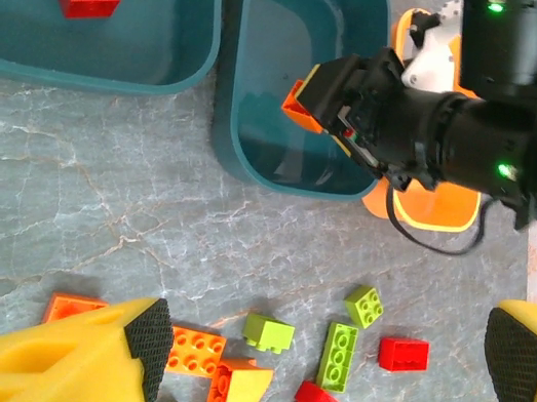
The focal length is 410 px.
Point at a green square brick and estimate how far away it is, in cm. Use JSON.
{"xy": [265, 332], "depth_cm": 33.5}
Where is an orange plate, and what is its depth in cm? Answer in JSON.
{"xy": [448, 208], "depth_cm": 50.9}
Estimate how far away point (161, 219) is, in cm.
31.9
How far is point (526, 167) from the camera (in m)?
0.208
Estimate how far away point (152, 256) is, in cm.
31.2
